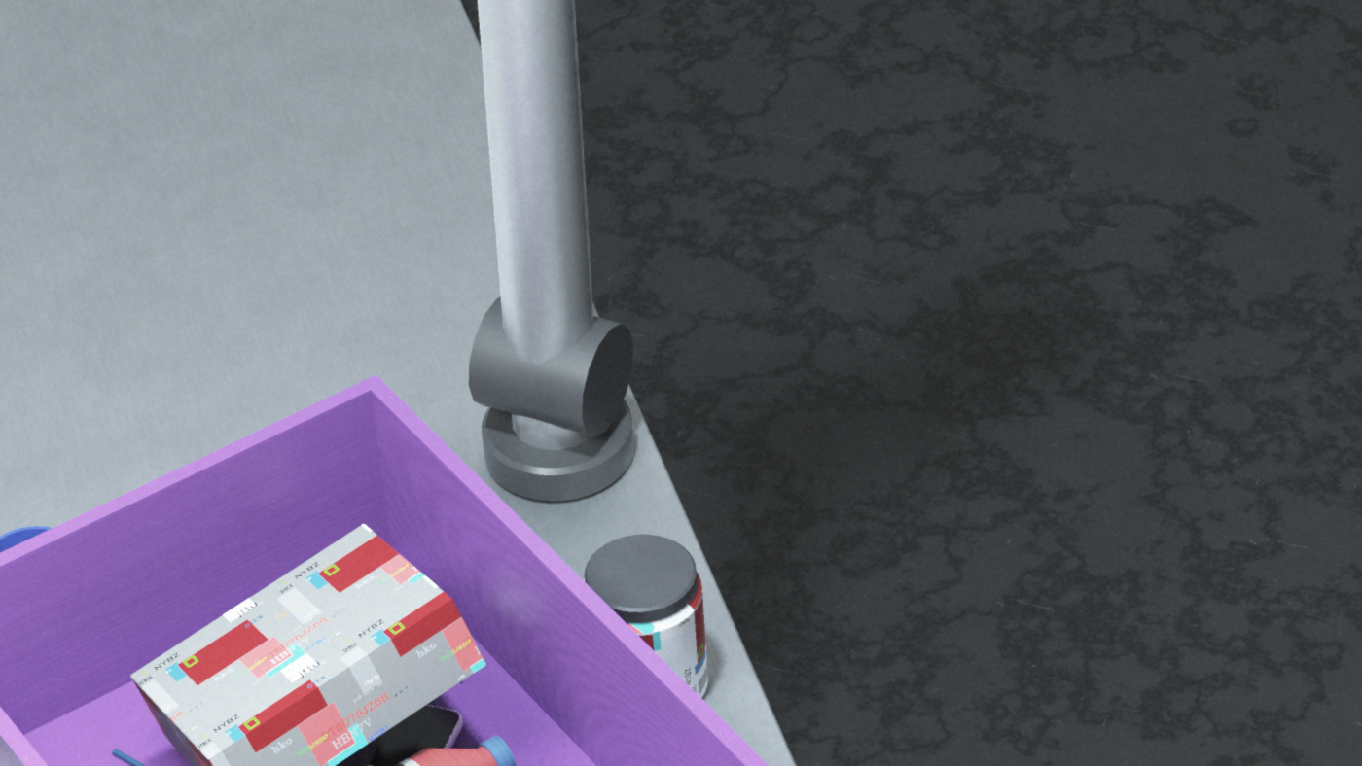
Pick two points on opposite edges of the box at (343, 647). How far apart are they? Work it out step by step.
Actual size: about 21.3 cm
Edge pixels: (181, 753), (437, 587)
Size in pixels = sqrt((437 - 181)^2 + (753 - 587)^2) = 305 px
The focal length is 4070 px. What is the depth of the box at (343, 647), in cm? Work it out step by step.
Depth = focal length * actual size / size in pixels = 4070 * 21.3 / 305 = 284.2 cm
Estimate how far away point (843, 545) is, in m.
4.322
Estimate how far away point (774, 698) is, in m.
4.157
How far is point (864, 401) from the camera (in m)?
4.494
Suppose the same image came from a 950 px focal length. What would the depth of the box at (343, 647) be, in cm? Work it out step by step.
Depth = focal length * actual size / size in pixels = 950 * 21.3 / 305 = 66.3 cm
